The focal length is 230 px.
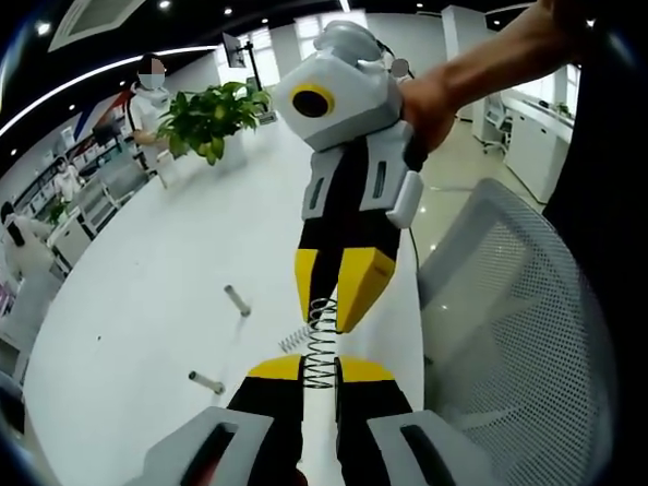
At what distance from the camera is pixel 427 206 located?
5.502ft

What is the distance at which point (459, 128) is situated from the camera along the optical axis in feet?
10.282

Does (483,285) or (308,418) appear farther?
(483,285)

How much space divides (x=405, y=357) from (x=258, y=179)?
0.568 metres

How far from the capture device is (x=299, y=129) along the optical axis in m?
0.149

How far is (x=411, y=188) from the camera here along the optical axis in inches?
4.56

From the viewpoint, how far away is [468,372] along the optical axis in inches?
7.54

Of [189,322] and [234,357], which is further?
[189,322]

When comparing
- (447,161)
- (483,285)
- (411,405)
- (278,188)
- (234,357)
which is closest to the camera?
(411,405)

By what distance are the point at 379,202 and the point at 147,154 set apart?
1718 mm

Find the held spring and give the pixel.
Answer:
[321, 338]

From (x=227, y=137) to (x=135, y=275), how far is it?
491 mm

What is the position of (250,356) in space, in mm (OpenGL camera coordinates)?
(-91, -139, -249)

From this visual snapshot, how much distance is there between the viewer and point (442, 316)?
0.871 feet

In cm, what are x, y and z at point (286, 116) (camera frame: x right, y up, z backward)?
(-2.5, 8.6, -13.9)

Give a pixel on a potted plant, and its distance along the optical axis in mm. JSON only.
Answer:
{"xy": [210, 121], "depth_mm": 552}

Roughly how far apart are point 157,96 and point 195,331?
1595 millimetres

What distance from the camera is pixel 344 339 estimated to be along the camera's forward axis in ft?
0.827

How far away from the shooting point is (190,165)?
929 millimetres
